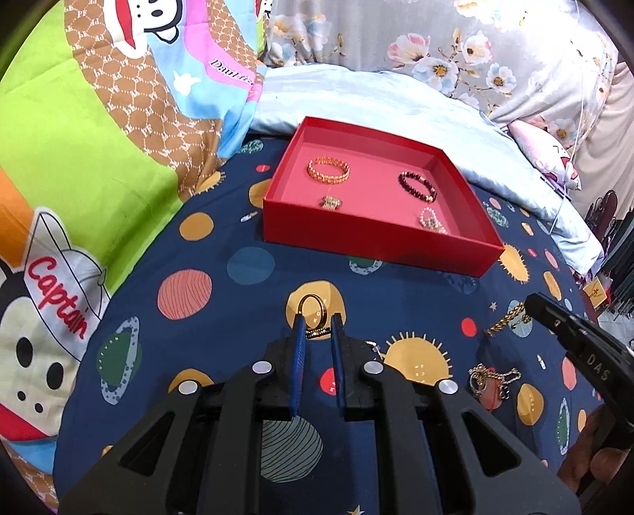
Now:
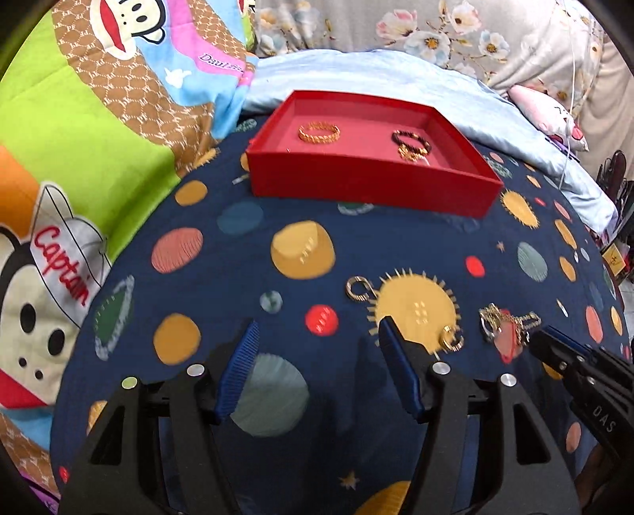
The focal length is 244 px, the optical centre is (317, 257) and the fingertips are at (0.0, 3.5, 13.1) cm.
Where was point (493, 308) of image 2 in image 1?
[481, 368]
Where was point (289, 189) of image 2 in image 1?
[302, 240]
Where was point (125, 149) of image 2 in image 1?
[127, 168]
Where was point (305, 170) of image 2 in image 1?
[321, 226]
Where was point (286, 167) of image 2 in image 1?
[300, 219]
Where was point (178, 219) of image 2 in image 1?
[183, 257]
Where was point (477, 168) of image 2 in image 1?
[480, 227]
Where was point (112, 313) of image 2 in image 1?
[117, 356]
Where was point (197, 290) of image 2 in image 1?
[211, 345]
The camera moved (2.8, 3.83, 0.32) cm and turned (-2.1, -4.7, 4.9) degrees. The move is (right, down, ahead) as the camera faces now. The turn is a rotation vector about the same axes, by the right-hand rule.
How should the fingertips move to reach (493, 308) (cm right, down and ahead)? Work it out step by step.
Match in image 1: (481, 368)
Lens distortion: too large to triangulate
Depth by eye ≈ 15.3 cm
Right of the camera ≈ 13.9 cm
Down from the camera ≈ 4.1 cm
Offset = (right, down, depth) - fingertips = (13.9, 4.1, 15.3) - (0.0, 3.5, 13.1) = (13.9, 0.6, 2.2) cm
Is that point where the fingertips would close? no
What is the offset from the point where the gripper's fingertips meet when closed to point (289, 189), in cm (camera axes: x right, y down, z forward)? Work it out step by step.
Match in image 1: (302, 240)
Lens distortion: small
With the camera's turn undone = (302, 240) rotated by (2.1, 4.7, -4.9) degrees = (320, 232)
Shift in y = 232 - 189 = 43 px
Pixels from centre = 232 - 257 = -25 px
Depth = (focal length × move down - pixels from centre × move ahead) / shift = (244 × 3.83 - (-25) × 0.32) / 43 = (934.52 - (-8)) / 43 = 942.52 / 43 = 21.9 cm
Right of the camera ≈ -2.6 cm
Down from the camera ≈ -6.3 cm
Offset = (right, down, depth) - fingertips = (-2.6, -6.3, 21.9) - (0.0, 3.5, 13.1) = (-2.6, -9.8, 8.8) cm
Is that point where the fingertips would close? no
